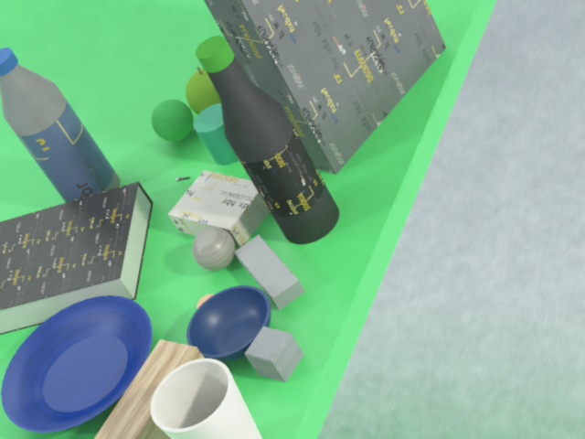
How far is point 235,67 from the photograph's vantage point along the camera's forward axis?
1.260 m

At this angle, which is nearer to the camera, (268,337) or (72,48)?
(268,337)

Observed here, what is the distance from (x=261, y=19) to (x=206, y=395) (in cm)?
35.4

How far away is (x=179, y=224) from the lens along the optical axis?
1456 millimetres

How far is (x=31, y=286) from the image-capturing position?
1.452 m

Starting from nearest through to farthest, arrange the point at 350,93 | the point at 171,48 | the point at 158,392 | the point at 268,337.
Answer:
1. the point at 158,392
2. the point at 268,337
3. the point at 350,93
4. the point at 171,48

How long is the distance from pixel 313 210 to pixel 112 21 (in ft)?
1.956

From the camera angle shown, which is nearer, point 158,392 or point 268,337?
point 158,392

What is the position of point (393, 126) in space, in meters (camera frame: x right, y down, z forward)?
(0.103, -0.095, 1.448)

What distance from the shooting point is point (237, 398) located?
1157 mm

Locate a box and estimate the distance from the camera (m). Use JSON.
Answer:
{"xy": [220, 207], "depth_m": 1.425}

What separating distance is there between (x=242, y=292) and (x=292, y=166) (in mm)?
127

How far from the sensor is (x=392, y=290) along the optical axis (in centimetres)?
219.0

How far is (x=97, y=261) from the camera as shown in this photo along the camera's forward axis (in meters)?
1.437

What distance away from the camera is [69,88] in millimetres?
1761

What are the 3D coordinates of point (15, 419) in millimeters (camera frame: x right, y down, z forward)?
(-263, 189, 1340)

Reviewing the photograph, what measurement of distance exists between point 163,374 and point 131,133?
0.447 metres

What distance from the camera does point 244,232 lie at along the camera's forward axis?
55.56 inches
